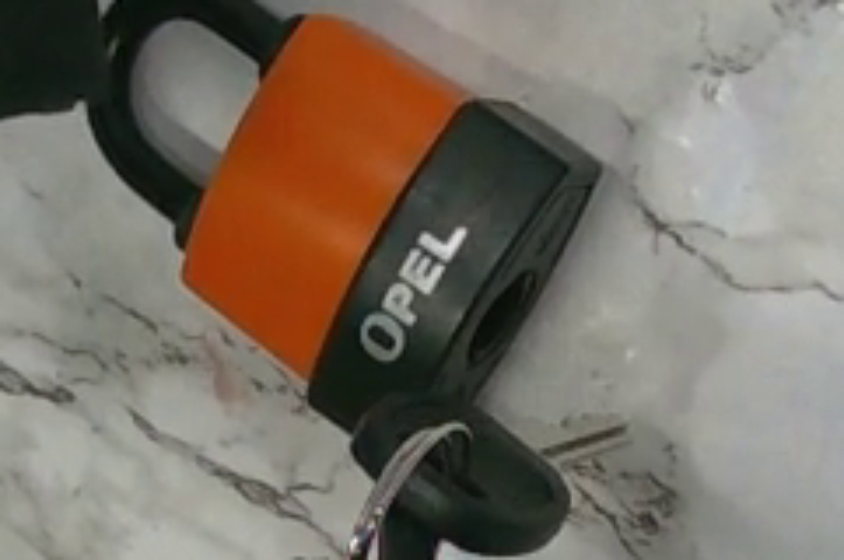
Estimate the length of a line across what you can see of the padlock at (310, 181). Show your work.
Physical size ≈ 4.1 cm
Edge pixels: (237, 324), (382, 41)
Apparent size = √((382 − 237)² + (324 − 41)²) = 318 px
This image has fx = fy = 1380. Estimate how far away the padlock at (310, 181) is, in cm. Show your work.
Distance = focal length × physical size ÷ apparent size = 1380 × 4.1 ÷ 318 = 17.8 cm
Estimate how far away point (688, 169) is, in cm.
17.8
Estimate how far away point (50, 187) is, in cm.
21.1
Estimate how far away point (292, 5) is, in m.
0.19
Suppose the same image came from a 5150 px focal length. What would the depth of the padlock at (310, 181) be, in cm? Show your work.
Distance = focal length × physical size ÷ apparent size = 5150 × 4.1 ÷ 318 = 66.4 cm
